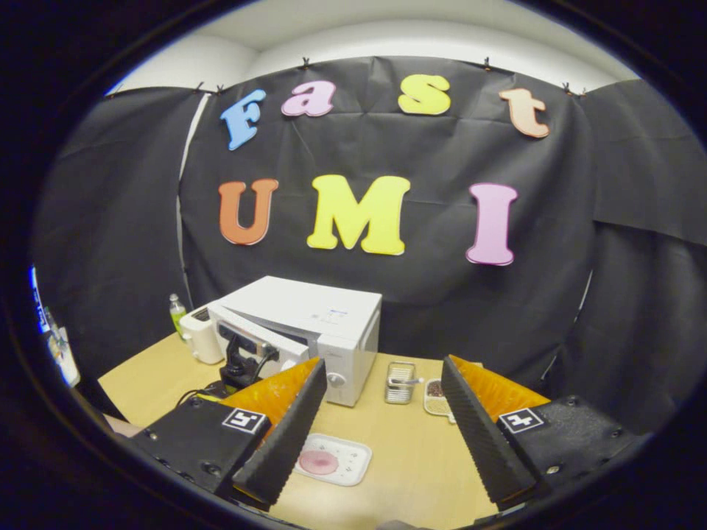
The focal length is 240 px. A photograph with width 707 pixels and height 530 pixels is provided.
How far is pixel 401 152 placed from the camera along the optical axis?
0.738 meters

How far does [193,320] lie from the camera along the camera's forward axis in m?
0.604

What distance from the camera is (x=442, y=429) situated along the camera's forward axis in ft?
1.365

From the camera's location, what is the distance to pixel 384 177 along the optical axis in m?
0.776

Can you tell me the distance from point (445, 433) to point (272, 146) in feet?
3.991

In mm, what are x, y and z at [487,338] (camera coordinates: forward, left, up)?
(784, -522, -332)

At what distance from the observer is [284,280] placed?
82.3 centimetres

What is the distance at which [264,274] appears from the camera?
946 mm

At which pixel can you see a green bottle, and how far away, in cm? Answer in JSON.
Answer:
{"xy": [177, 313], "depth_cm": 66.7}

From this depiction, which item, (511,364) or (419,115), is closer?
(419,115)

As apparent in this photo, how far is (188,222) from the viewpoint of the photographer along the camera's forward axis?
1.002 meters

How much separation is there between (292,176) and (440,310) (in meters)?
0.803

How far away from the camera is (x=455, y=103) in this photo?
621mm

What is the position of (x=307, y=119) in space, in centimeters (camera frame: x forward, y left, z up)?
(76.4, 19.8, 65.3)

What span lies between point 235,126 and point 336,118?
1.620 feet

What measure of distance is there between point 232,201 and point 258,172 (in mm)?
184
